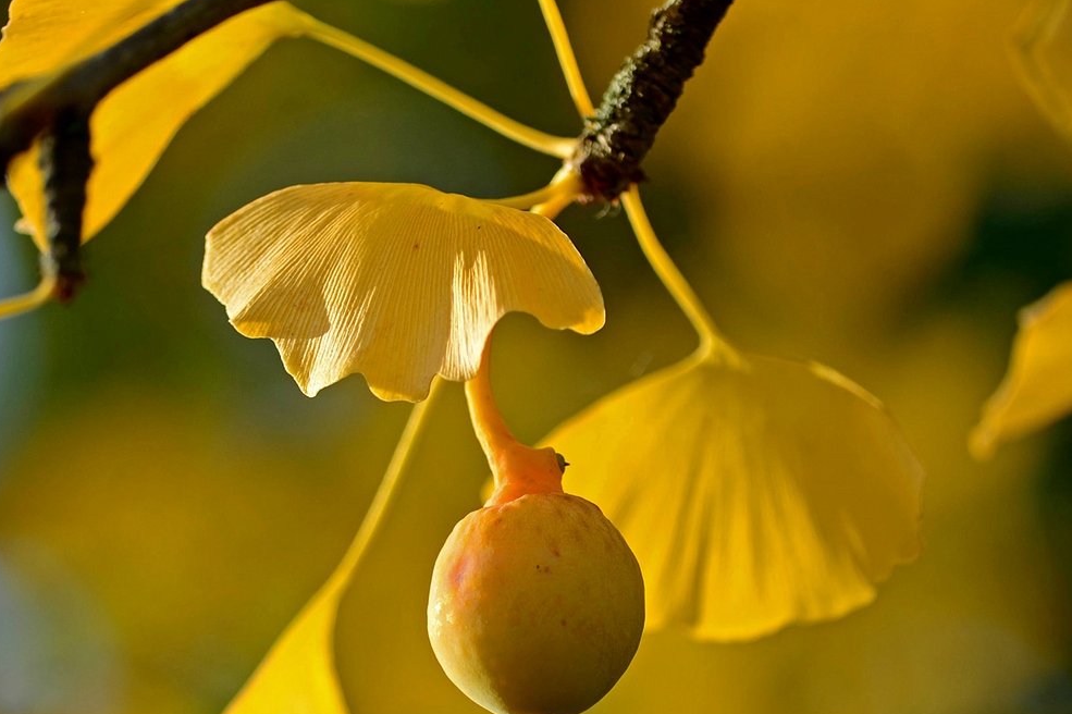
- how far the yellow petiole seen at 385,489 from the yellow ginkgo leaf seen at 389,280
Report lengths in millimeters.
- Approx. 55 mm
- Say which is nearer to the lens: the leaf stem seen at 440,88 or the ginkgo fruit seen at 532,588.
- The ginkgo fruit
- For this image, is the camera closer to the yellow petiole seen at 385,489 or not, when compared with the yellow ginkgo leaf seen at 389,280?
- No
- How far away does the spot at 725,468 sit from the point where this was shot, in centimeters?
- Approx. 27.2 cm
